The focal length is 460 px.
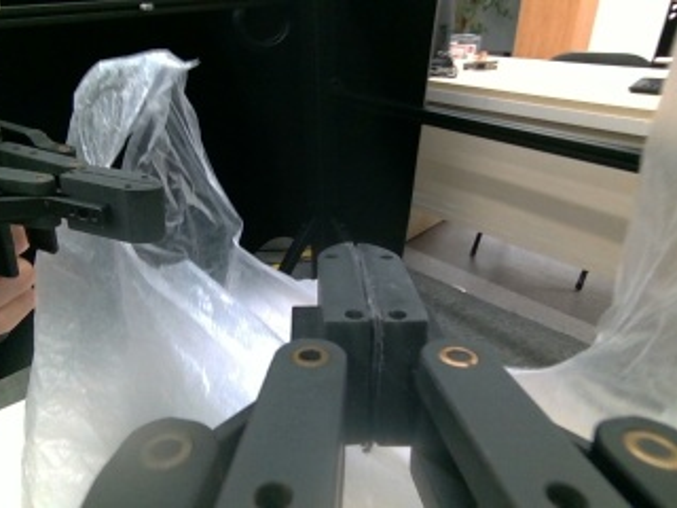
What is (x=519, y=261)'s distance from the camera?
1997 mm

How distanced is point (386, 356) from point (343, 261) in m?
0.037

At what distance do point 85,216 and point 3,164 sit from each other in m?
0.055

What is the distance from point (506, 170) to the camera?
1550mm

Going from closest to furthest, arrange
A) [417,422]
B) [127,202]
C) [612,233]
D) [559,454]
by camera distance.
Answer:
[559,454]
[417,422]
[127,202]
[612,233]

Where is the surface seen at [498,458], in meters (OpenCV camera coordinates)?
(0.017, 0.022, 0.051)

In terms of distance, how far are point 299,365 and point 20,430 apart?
0.530 metres

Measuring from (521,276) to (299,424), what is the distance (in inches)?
77.93

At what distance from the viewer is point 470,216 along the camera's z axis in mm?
1706

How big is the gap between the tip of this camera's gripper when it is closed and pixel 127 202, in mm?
112

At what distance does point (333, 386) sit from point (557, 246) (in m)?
1.633

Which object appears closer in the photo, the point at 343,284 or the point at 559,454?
the point at 559,454

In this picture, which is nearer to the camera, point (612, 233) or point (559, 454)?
point (559, 454)

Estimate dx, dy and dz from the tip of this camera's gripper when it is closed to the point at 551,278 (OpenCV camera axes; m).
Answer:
(0.841, 0.091, 1.761)

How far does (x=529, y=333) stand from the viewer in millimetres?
1593

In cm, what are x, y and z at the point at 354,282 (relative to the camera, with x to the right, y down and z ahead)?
(0.3, 0.6, 9.5)

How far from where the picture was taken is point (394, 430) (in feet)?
0.266

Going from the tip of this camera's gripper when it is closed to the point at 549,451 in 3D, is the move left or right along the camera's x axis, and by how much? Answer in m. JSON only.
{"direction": "right", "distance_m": 0.020}

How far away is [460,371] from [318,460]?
26 mm

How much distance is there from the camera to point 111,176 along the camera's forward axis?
0.189m

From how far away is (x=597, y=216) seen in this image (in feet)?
4.659

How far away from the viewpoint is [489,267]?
6.425ft

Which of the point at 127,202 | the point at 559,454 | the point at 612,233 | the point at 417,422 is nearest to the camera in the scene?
the point at 559,454

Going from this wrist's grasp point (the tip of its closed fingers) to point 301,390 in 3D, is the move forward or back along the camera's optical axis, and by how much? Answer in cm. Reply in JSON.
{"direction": "back", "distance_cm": 5.1}

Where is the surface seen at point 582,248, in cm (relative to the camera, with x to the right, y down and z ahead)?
(76.6, -1.6, 148.2)

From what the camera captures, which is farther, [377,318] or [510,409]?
[377,318]

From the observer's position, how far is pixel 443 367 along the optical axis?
0.223ft
